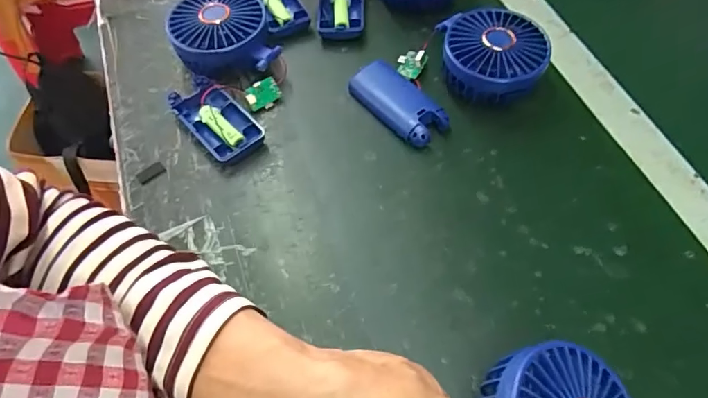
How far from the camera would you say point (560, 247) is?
1.150 feet

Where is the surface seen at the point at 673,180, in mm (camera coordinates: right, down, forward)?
(253, -15, 373)

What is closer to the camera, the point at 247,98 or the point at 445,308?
the point at 445,308

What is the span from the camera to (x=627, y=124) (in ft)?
1.32

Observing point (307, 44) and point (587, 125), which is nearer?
point (587, 125)

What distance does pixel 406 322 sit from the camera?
324 mm

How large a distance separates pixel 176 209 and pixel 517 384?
10.72 inches

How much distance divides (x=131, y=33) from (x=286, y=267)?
0.30 meters

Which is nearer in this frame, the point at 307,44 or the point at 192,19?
the point at 192,19

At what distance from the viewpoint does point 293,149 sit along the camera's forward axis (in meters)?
0.40

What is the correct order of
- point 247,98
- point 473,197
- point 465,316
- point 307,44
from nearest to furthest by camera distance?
point 465,316 < point 473,197 < point 247,98 < point 307,44

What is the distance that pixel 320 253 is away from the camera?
0.35m

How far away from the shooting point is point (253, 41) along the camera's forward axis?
418 millimetres

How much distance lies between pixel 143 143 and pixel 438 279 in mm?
272

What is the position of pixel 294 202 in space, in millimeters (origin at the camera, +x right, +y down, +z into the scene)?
(-47, 3, 378)

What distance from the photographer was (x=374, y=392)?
20.8 cm

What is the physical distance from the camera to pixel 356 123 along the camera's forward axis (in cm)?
41.7

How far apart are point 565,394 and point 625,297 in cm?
12.1

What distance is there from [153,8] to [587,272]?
474 mm

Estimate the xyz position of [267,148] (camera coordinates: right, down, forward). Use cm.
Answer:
(-7.4, -4.4, 40.4)

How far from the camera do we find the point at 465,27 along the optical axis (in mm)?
414

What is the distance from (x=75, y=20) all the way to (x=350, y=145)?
1278 mm

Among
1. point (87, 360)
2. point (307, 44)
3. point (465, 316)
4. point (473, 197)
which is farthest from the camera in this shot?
point (307, 44)
